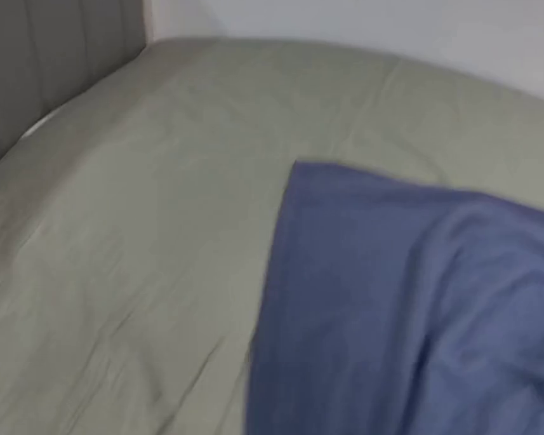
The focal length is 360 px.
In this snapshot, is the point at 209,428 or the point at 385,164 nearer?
the point at 209,428

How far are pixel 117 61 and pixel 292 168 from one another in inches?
26.28

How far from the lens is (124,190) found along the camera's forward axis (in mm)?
422

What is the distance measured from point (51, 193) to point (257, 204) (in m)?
0.277

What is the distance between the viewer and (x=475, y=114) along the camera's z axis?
64.4cm

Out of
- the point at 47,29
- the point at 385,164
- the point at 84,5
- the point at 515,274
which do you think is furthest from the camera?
the point at 84,5

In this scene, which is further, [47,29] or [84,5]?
[84,5]

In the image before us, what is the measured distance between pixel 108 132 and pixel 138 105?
102 mm

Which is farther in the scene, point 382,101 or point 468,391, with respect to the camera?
point 382,101

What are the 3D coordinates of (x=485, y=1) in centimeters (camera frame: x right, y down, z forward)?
(54.8, -62.7, 77.4)

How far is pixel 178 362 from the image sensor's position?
0.258 metres

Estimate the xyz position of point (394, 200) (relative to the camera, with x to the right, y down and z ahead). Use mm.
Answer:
(143, -23, 410)

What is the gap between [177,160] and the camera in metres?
0.467

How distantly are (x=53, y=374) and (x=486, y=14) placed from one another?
1169 mm

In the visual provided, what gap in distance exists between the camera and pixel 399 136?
53.3 cm

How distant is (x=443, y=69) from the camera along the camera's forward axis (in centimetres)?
87.7

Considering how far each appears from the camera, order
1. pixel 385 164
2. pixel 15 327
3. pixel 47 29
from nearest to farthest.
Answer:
pixel 15 327 → pixel 385 164 → pixel 47 29

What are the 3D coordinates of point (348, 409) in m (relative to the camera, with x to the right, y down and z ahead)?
(0.054, 0.138, 0.230)

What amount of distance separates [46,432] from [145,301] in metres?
0.140

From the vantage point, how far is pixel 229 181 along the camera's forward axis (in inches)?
16.94

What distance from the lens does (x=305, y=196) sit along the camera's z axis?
0.407 metres

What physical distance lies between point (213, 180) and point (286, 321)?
8.37 inches

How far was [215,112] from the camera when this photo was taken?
22.65 inches
